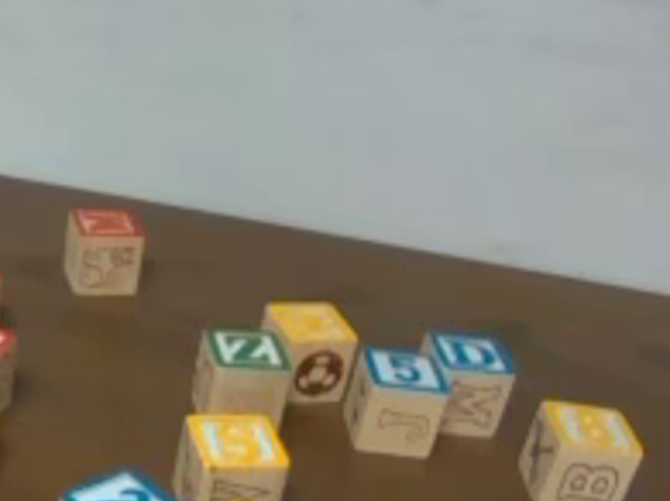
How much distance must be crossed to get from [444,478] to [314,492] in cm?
5.6

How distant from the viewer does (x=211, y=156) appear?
617 mm

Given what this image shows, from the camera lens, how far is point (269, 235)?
618 mm

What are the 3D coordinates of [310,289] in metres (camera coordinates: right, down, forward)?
(-0.014, 0.020, 0.566)

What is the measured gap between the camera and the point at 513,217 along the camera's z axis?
63.5 centimetres

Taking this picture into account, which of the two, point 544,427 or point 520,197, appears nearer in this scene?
point 544,427

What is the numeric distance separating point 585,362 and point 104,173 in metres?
0.266

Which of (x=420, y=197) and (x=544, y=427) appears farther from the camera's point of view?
(x=420, y=197)

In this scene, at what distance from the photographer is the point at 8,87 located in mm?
597

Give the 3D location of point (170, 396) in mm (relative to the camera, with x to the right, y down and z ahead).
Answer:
(-66, 59, 447)

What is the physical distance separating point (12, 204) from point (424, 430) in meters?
0.264

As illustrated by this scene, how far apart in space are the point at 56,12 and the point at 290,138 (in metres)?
0.140

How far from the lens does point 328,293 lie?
0.566 m

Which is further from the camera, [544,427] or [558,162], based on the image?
[558,162]

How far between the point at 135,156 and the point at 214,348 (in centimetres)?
21.9

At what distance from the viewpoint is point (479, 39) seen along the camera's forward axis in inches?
23.51

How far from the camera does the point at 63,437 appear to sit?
0.405m

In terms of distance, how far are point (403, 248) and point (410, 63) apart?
0.099 m

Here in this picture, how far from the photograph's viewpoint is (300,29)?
59.2 centimetres

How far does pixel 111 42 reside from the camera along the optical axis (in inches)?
23.24

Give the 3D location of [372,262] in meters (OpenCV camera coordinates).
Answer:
(0.017, 0.007, 0.612)
